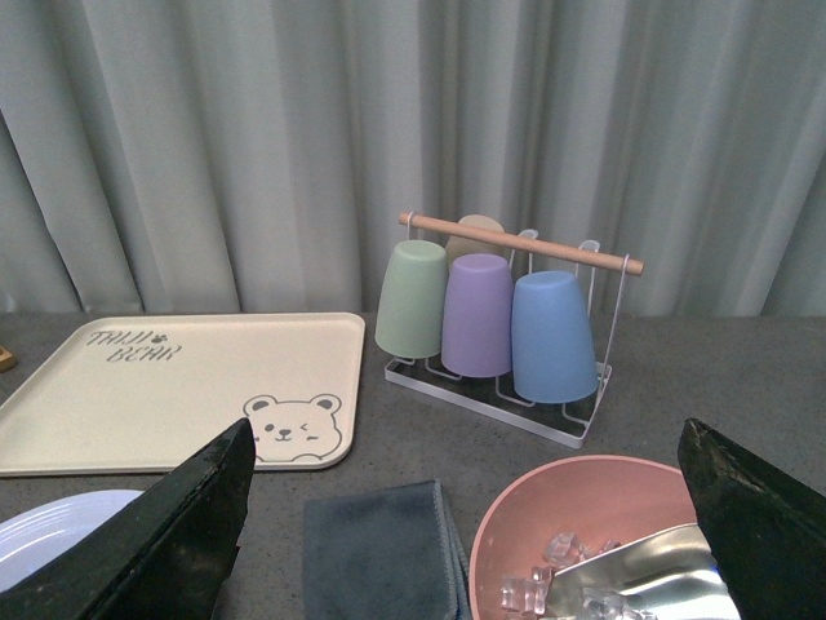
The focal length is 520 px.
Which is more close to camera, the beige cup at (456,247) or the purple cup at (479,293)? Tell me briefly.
Should be the purple cup.
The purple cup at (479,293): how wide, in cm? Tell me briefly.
6.4 centimeters or so.
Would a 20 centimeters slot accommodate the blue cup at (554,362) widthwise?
Yes.
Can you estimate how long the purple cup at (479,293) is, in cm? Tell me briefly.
It's about 11.9 centimeters long.
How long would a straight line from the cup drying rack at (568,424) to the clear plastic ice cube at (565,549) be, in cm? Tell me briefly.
They're about 17.9 centimeters apart.
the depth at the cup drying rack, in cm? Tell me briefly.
About 52.4 centimeters.
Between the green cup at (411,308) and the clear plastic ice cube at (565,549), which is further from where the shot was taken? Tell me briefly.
The green cup is deeper.
